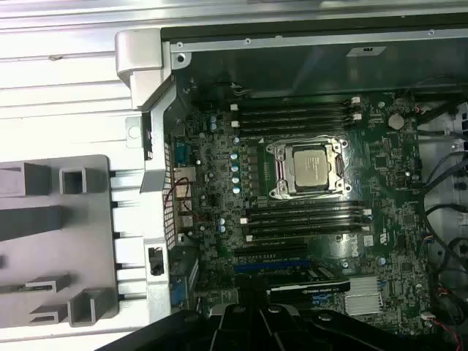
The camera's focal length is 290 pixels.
Does the grey fixture plate seen at 77,250 appear to the left or to the right of the square metal processor socket in the frame?
left
With the gripper camera view in mind, would the square metal processor socket be wider than 0.08 m? (yes/no)
No.
The square metal processor socket doesn't move. Which direction in the frame, up or down, does the grey fixture plate seen at 77,250 have to travel to reach it?
up
